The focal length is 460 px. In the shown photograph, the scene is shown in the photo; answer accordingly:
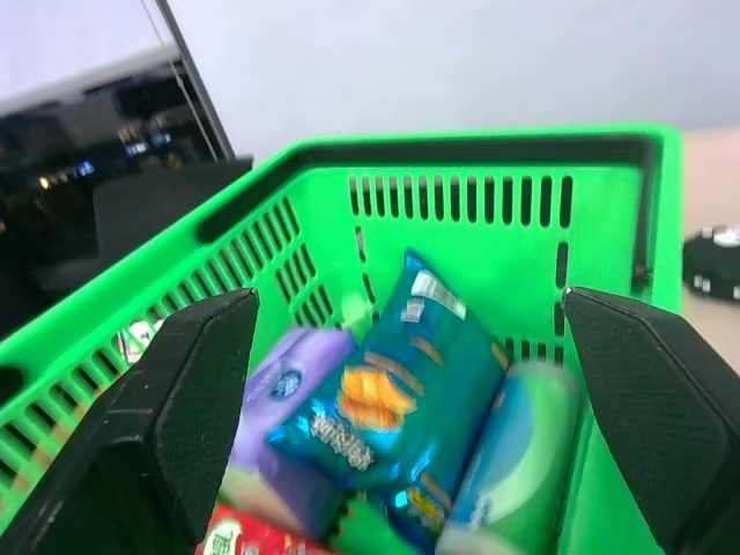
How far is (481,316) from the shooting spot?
12.08 inches

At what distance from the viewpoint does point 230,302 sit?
89mm

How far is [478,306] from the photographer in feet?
1.002

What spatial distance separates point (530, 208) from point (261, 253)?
176 millimetres

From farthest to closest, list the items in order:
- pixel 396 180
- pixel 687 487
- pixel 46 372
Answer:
pixel 396 180, pixel 46 372, pixel 687 487

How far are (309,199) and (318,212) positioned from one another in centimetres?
1.2

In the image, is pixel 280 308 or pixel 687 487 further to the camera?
pixel 280 308

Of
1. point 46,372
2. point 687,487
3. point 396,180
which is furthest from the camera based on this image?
point 396,180

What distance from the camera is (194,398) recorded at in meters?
0.067

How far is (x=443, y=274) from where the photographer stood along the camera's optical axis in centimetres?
31.0

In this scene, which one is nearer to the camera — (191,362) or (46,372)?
(191,362)

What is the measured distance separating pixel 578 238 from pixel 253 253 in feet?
0.671

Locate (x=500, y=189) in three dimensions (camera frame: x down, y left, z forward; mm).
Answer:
(-50, -73, 257)

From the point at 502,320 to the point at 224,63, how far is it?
0.745m

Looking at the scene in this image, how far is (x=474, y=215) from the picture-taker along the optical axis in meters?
0.275

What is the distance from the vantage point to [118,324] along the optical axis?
9.23 inches

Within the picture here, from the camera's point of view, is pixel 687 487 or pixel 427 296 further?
pixel 427 296

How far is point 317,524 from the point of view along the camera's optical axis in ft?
0.790

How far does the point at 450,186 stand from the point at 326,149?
0.309ft

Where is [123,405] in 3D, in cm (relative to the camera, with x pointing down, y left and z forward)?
(1.7, 3.3, 6.1)

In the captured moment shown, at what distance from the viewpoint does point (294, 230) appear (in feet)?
1.114

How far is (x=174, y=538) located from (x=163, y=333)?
31 mm

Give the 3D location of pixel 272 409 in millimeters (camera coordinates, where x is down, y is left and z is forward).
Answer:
(73, 54, 254)
